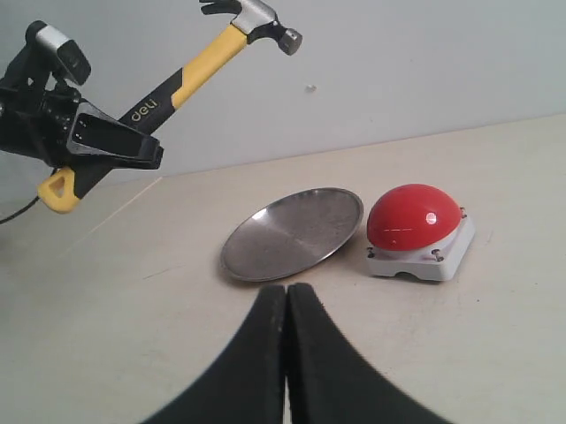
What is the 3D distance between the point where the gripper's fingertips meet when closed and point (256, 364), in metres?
0.043

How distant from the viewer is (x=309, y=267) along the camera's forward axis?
49.3 centimetres

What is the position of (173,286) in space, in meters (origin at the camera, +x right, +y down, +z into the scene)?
(-0.151, 0.130, 0.611)

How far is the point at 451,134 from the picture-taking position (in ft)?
2.208

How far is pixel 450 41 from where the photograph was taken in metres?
0.613

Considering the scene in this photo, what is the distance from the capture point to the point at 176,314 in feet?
1.797

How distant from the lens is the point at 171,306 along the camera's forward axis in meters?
0.569

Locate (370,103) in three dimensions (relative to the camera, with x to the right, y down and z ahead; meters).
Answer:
(0.147, -0.150, 0.727)

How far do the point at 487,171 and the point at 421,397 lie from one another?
12.73 inches

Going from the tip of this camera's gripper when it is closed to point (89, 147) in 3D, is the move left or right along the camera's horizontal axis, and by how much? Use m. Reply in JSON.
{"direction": "left", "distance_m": 0.176}

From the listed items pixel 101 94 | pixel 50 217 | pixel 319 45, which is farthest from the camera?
pixel 50 217

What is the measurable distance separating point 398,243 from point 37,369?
485 mm

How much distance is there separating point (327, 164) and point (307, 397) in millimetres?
711

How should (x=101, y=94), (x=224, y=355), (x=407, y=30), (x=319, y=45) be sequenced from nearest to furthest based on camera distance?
(x=224, y=355)
(x=407, y=30)
(x=319, y=45)
(x=101, y=94)

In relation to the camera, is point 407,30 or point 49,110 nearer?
point 49,110

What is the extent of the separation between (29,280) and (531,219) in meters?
0.865

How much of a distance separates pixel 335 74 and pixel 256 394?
2.312ft

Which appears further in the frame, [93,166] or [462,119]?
[462,119]

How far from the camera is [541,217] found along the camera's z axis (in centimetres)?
43.5

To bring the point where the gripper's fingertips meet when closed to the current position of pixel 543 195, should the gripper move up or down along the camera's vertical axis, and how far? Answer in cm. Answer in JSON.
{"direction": "up", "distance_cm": 3.2}

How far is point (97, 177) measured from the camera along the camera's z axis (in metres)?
0.418

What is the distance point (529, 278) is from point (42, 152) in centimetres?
44.6

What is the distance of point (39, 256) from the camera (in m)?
0.963

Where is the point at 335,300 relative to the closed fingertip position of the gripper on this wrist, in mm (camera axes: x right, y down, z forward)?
(54, 76, 329)

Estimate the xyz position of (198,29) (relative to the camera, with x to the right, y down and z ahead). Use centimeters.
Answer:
(-15.2, -30.0, 80.0)

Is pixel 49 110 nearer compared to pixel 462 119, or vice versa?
pixel 49 110

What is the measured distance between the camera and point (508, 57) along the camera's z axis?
0.590 meters
